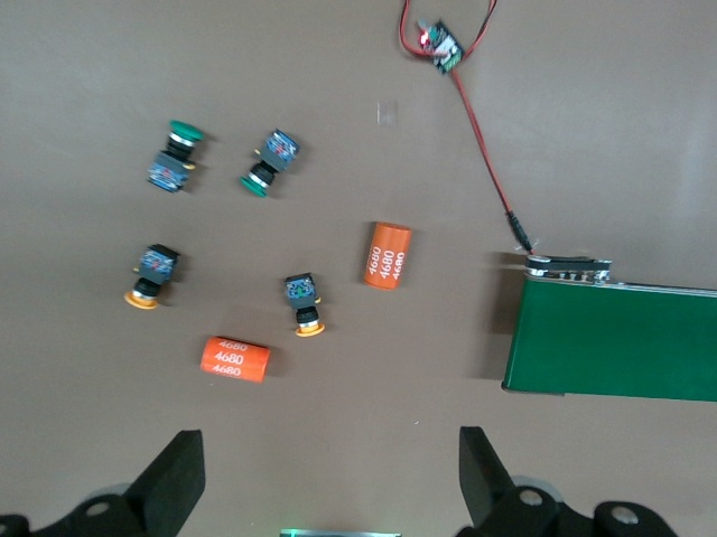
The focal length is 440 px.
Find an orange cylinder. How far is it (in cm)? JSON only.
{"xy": [392, 237], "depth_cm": 52.9}
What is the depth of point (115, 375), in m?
0.603
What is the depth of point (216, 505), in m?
0.671
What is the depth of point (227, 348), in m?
0.566
